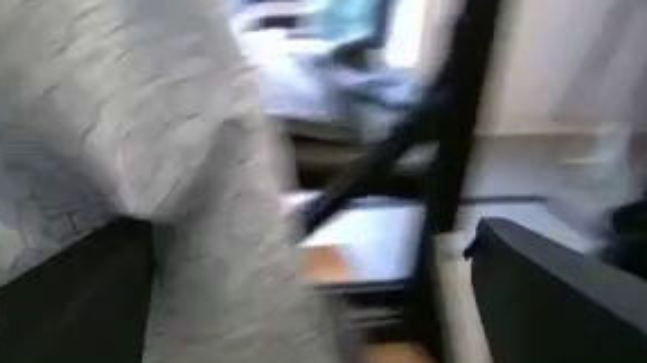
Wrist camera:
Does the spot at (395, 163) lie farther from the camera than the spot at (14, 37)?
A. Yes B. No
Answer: A
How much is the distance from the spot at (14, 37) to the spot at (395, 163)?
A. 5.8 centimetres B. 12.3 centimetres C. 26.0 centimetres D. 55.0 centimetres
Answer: D
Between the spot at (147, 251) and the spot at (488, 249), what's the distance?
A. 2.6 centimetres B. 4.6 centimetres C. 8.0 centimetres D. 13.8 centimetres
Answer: B
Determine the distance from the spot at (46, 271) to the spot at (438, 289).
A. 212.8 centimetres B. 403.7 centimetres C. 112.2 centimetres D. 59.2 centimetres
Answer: D
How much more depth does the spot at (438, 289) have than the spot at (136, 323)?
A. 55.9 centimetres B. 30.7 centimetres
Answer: A
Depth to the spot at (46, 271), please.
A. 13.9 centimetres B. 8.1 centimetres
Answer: B
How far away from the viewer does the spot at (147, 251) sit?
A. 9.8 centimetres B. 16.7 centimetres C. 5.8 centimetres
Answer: A
